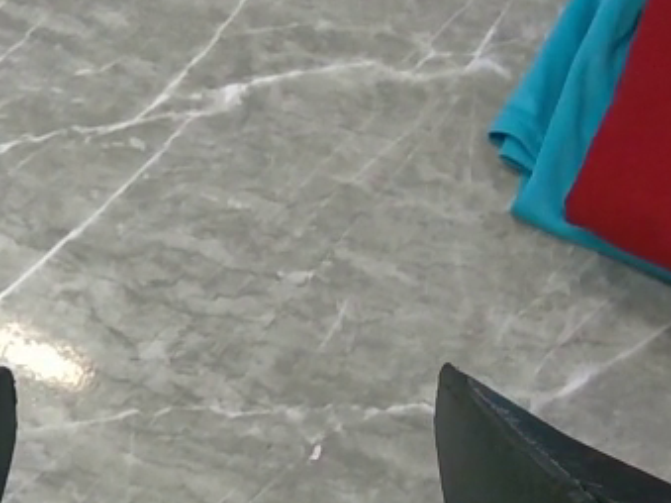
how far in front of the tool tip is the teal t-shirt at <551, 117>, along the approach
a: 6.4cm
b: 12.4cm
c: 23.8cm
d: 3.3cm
c
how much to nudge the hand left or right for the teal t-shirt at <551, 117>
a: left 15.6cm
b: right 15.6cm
b
